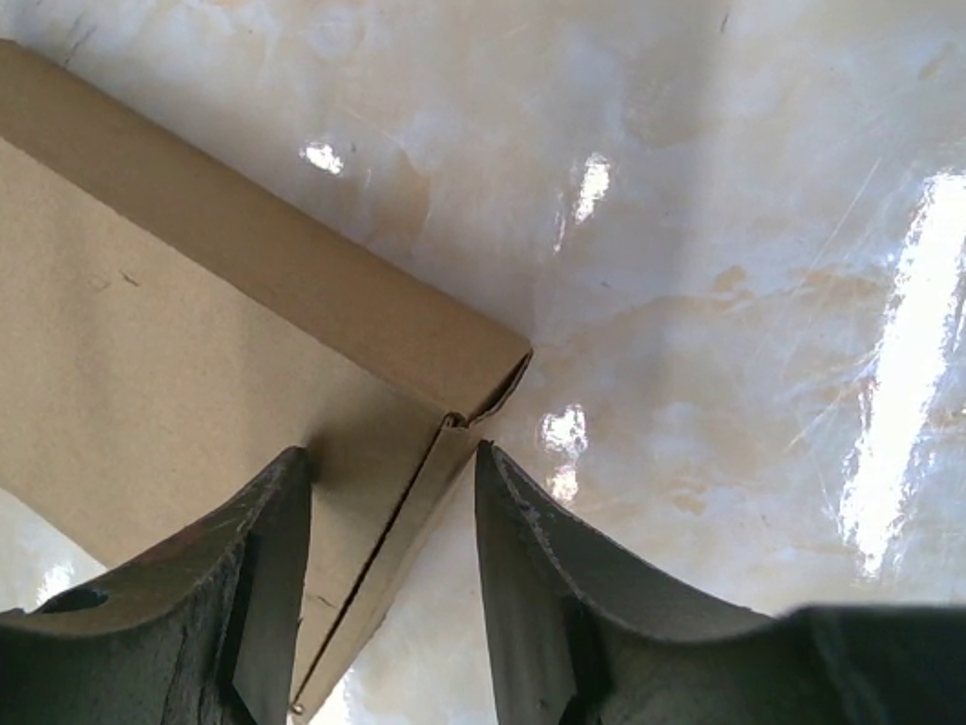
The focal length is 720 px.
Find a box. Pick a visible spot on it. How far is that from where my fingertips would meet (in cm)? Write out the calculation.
Where the fingertips would meet: pixel (394, 461), depth ≈ 14.9 cm
Box: pixel (70, 298), depth ≈ 15.9 cm
Forward = object depth - fingertip depth = 15.9 - 14.9 = 1.0 cm
Right of the fingertips ≈ -7.3 cm
Down from the fingertips ≈ -3.5 cm
Total distance = √(forward² + right² + down²) = √(1.0² + (-7.3)² + (-3.5)²) = 8.2 cm
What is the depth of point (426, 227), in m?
0.178
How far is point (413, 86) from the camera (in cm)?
16.9
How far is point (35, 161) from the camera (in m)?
0.152
